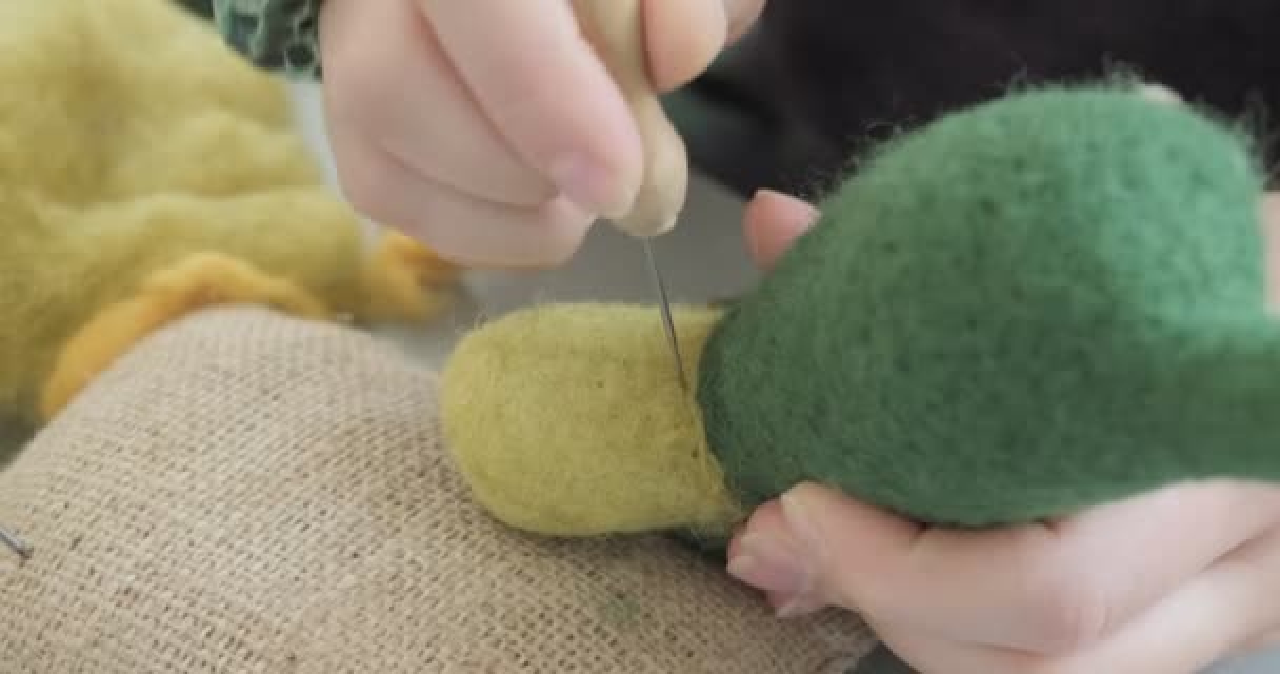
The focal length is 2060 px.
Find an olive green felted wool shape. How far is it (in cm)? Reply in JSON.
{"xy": [1011, 321], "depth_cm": 36.4}
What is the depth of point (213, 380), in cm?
50.2
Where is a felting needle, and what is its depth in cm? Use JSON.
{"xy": [666, 312], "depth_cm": 46.8}
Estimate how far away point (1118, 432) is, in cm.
36.0
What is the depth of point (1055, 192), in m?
0.364
